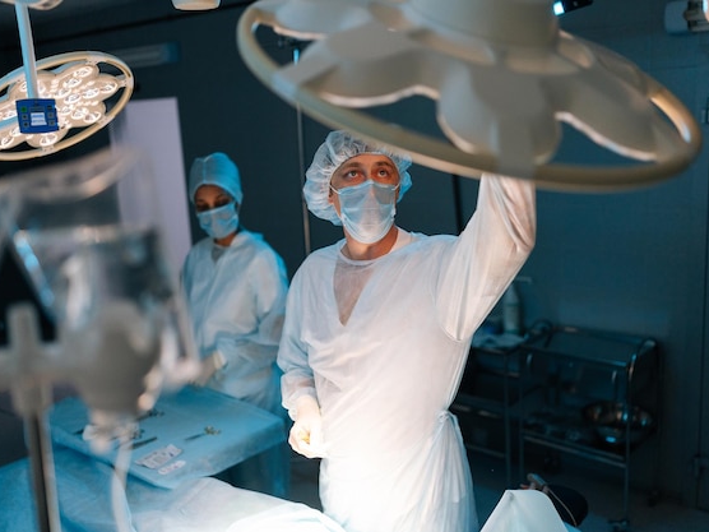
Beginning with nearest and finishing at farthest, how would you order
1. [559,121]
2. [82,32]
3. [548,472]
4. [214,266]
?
[559,121] → [214,266] → [548,472] → [82,32]

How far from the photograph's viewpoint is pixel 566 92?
69 cm

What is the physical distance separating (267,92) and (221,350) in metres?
2.19

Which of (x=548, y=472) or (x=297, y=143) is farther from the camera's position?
(x=297, y=143)

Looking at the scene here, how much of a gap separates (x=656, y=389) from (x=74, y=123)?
2890 mm

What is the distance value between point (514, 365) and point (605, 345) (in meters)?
0.52

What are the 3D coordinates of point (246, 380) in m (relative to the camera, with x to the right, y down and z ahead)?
(-0.47, 0.51, 3.17)

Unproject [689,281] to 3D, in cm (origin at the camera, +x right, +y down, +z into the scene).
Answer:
(156, 7, 335)

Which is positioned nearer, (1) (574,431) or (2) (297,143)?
(1) (574,431)

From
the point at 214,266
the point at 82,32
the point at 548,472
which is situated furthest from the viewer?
the point at 82,32

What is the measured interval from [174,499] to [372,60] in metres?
1.82

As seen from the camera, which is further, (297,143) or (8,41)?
(8,41)

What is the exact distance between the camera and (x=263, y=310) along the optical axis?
124 inches

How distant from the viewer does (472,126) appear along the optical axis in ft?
2.06

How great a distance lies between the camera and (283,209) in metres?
4.85

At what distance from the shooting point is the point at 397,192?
6.52 ft

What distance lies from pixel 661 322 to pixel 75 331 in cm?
334

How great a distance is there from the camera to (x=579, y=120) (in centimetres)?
69

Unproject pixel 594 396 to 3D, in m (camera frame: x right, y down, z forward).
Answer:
(1.25, 0.68, 3.74)

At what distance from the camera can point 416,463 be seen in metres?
1.90

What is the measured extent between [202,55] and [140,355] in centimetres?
477

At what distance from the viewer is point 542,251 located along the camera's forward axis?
3783 millimetres

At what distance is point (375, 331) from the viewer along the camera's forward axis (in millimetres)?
1916
